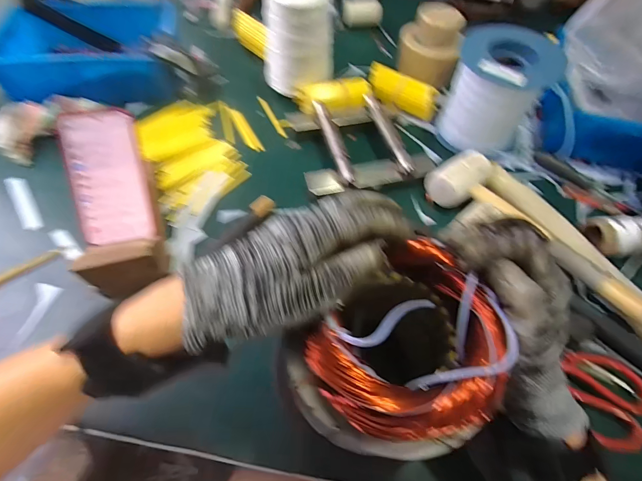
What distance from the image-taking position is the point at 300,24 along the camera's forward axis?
0.53m

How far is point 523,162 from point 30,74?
797 millimetres

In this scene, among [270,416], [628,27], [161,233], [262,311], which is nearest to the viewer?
[262,311]

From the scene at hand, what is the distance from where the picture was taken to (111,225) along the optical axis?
0.41 meters

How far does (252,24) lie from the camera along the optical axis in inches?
26.70

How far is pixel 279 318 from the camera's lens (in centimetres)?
18.2

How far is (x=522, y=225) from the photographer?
226 millimetres

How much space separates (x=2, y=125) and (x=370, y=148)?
0.57 metres

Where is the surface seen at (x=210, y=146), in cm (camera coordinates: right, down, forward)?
(-18.0, -15.3, 53.3)

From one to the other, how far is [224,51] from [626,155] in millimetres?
770

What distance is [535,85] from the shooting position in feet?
1.54

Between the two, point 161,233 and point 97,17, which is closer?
point 161,233

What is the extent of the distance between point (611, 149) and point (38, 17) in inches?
41.42

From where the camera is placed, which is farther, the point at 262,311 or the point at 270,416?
the point at 270,416

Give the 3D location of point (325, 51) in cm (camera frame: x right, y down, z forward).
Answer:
(0.7, -32.6, 56.6)

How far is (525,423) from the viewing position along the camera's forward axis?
232mm

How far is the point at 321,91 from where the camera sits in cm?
56.6

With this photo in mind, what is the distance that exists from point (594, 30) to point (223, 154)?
61.9cm

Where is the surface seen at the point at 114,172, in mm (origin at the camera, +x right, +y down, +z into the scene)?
(-258, -84, 408)

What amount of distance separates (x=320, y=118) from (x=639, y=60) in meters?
0.47

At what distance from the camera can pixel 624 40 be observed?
0.49 m

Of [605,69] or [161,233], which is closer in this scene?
[161,233]

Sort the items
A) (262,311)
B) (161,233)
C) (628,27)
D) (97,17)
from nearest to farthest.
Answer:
1. (262,311)
2. (161,233)
3. (628,27)
4. (97,17)
